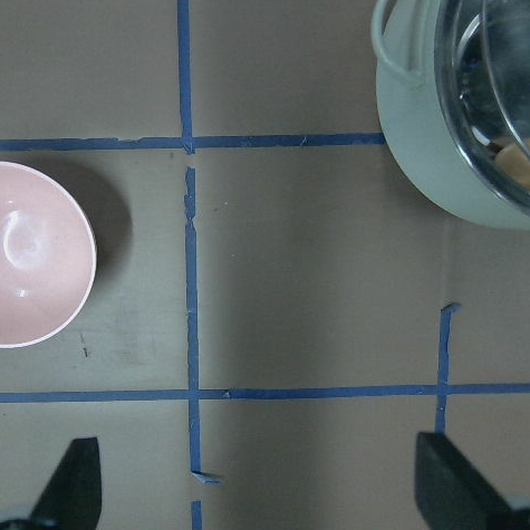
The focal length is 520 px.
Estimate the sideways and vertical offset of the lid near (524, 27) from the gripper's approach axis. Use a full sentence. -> The alignment correction needed for the lid near (524, 27) in the gripper frame is 9.2 inches to the right and 8.6 inches up.
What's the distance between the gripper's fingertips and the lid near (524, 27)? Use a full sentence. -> The straight-line distance between the gripper tips and the lid near (524, 27) is 16.4 inches.
